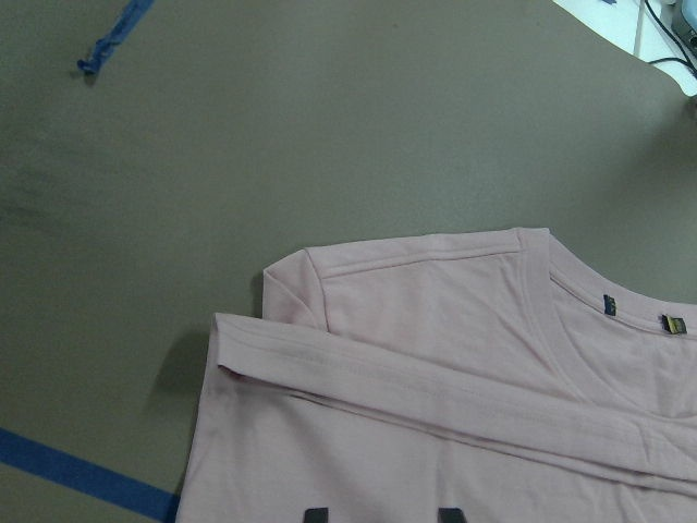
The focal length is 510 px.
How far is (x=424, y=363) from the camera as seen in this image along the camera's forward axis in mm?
244

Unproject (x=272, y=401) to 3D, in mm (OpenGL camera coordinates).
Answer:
(-32, -58, -213)

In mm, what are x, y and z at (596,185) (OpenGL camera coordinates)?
(163, 52, -333)

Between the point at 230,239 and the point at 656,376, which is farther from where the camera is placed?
the point at 656,376

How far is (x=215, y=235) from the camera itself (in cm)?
22.6

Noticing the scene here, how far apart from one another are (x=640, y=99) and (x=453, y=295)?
250 millimetres

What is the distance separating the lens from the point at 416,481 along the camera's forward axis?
0.737ft

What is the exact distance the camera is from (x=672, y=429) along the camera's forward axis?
0.294m

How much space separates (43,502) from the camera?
0.568ft

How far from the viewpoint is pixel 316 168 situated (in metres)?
0.256

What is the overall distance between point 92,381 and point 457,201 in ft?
0.659

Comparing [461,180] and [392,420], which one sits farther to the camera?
[461,180]

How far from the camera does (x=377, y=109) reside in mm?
283

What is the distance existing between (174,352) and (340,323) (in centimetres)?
7.4

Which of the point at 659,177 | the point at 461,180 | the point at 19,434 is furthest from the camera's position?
the point at 659,177

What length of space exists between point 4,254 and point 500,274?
0.232 meters

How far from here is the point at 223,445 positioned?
201 mm

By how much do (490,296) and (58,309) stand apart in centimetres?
20.3

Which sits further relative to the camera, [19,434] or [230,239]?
[230,239]

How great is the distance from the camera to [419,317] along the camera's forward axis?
0.828ft

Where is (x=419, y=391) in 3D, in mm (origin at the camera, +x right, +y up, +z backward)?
(33, -60, -238)

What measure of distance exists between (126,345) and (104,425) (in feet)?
0.099

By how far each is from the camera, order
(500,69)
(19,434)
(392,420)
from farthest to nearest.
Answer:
(500,69), (392,420), (19,434)
